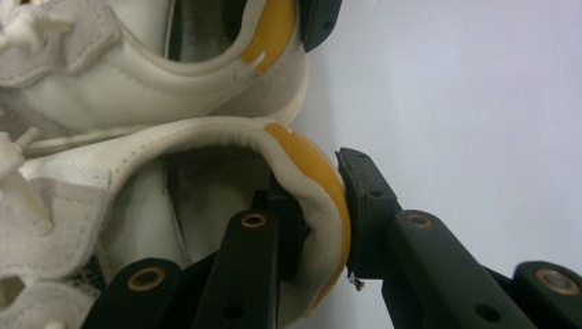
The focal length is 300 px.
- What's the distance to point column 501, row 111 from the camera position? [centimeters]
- About 13.8 centimeters
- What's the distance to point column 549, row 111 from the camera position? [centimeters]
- About 13.5 centimeters
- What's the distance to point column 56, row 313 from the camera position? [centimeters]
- About 6.3 centimeters
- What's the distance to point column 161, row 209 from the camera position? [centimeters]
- About 8.5 centimeters
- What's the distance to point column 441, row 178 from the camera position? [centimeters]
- About 13.4 centimeters
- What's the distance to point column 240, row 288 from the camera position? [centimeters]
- About 5.2 centimeters
